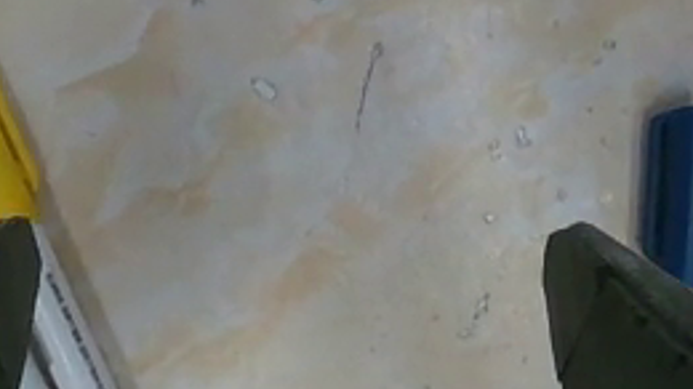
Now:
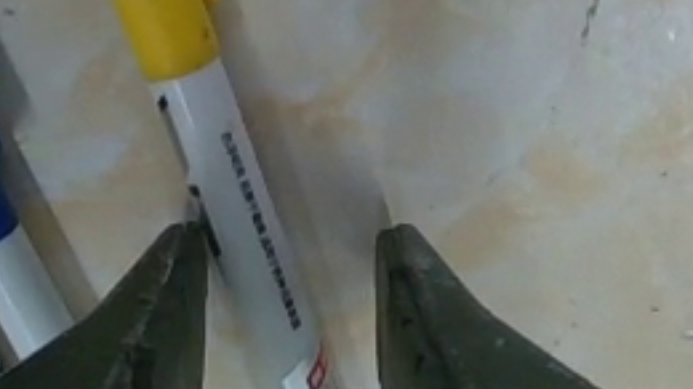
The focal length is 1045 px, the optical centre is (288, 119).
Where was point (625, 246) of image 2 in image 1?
[407, 272]
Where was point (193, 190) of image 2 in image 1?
moved
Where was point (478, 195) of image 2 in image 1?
[303, 244]
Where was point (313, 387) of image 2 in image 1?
moved
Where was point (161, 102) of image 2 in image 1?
moved
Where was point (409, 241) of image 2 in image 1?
on the gripper
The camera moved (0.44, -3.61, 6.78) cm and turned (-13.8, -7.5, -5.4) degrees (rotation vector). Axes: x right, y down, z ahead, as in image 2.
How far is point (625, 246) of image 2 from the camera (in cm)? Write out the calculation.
Same point in image 1: (407, 272)
Lens distortion: small
Without the rotation = (407, 272) rotated by (13.8, 7.5, 5.4) degrees = (544, 37)
Parallax in y = 37 - 246 = -209 px
Pixels from centre = 37 - 119 = -82 px
Depth = (focal length × move down - pixels from centre × move ahead) / parallax = (1045 × (-3.61) - (-82) × 6.78) / (-209) = (-3772.45 - (-555.96)) / (-209) = -3216.49 / (-209) = 15.4 cm
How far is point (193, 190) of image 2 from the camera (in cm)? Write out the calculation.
Same point in image 1: it moved, so can't triangulate
Depth by eye ≈ 14.6 cm
